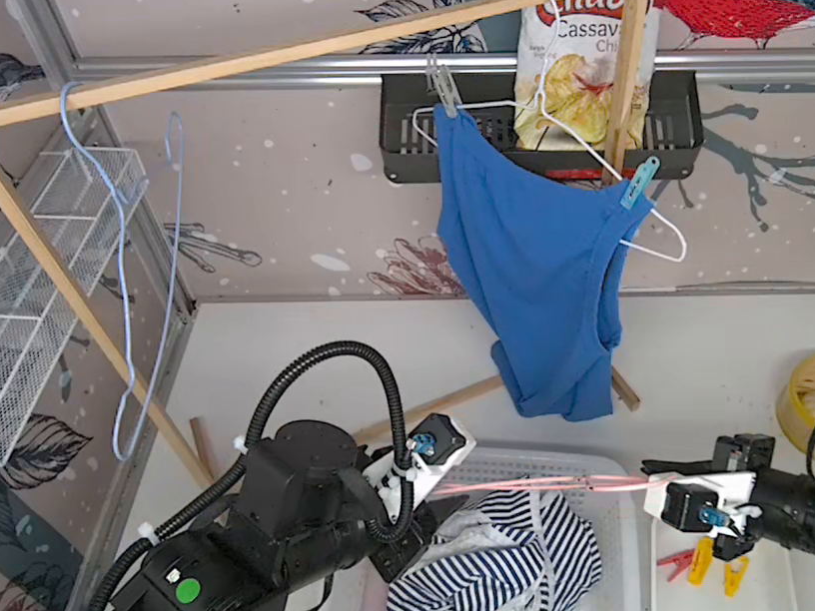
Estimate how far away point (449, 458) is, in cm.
56.5
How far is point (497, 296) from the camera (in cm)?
95.3
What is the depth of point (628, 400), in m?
1.084
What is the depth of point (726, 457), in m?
0.587
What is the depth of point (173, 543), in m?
0.475
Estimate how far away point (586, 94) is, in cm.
88.6
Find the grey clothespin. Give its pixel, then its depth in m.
(451, 100), 0.817 m
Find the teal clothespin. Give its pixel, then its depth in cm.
(640, 179), 70.8 cm
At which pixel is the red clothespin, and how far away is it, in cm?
(679, 562), 91.8 cm
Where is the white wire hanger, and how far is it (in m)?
(416, 111), 0.878 m
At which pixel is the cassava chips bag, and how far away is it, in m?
(570, 57), 0.871 m
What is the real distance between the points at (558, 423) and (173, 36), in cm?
72.3
